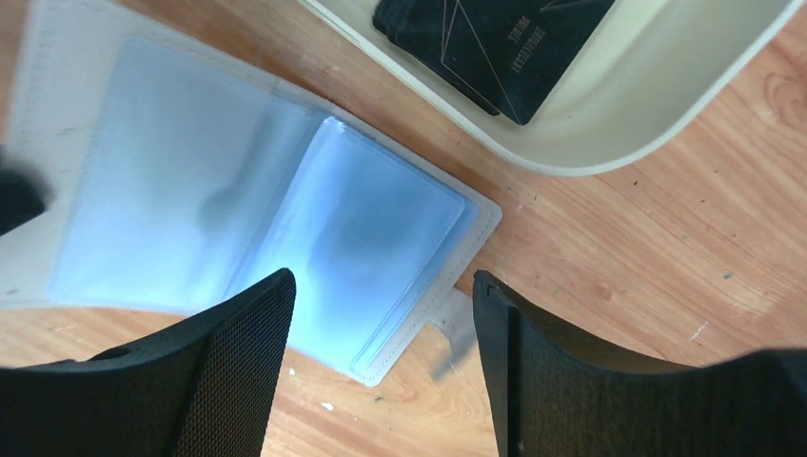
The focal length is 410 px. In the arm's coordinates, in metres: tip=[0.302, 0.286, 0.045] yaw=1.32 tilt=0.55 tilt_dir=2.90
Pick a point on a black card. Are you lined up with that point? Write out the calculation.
Black card: at (500, 47)
Where the gripper would land: (385, 260)
Offset right in the picture ≈ 0.039 m
Offset up in the picture ≈ 0.079 m
Picture right, in the arm's axes = (cos(yaw), sin(yaw)) = (cos(1.32), sin(1.32)) = (0.248, 0.969)
Picture up, in the arm's axes = (-sin(yaw), cos(yaw)) = (-0.969, 0.248)
Move = offset right × picture right + offset up × picture up = 0.039 × (0.248, 0.969) + 0.079 × (-0.969, 0.248) = (-0.067, 0.057) m
Target = tip + move = (0.302, 0.286) + (-0.067, 0.057) = (0.235, 0.343) m
Distance to move = √((-0.067)² + 0.057²) = 0.088 m
Lined up (within 0.02 m)? 0.088 ≥ 0.02, so no
